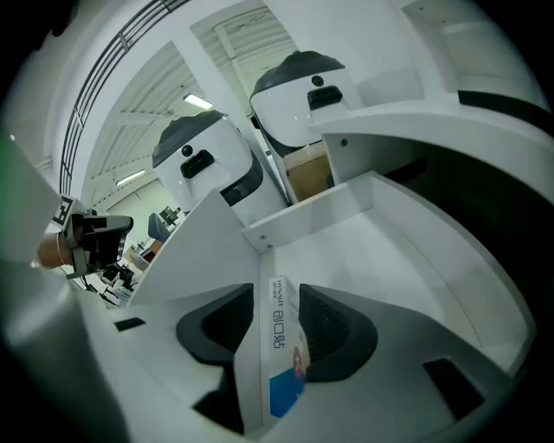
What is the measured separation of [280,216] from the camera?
254mm

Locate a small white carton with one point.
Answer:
(281, 338)

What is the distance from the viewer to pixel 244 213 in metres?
0.688

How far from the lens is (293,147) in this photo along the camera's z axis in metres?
0.535

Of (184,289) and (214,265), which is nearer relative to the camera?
(184,289)

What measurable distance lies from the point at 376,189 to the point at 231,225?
11.30 inches

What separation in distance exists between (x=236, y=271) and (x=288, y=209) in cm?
14.6

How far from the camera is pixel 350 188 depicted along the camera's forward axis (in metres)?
0.226

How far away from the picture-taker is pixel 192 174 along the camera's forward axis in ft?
1.797

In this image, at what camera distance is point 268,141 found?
658 millimetres

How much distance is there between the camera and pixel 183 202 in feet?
1.948

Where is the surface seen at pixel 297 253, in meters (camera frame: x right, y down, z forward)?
(0.045, 0.068, 0.263)

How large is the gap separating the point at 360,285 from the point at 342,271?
37 millimetres

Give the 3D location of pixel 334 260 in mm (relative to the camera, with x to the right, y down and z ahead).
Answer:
(105, 71, 216)

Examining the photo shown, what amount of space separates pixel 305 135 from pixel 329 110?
0.159 m

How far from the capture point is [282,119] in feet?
1.584

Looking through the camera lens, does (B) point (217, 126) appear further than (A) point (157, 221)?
No

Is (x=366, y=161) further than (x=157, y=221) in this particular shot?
No
